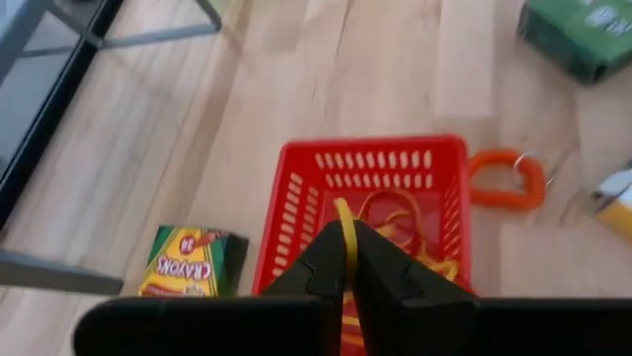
Query: When you look at this picture and think about how far things are from the camera, which would you say is nearer, point [176, 130] or point [457, 236]?
Result: point [457, 236]
Query: Does point [85, 86] sit beyond the 10 inches mark from the camera?
Result: Yes
Query: Identify whichever of point [478, 181] and point [217, 79] lies farther from the camera.
Result: point [217, 79]
Query: Range to point [488, 126]? Answer in inches.
Result: 9.2
Query: Checking: how far is point [220, 267] from my camera right now? Answer in inches.
Result: 9.1
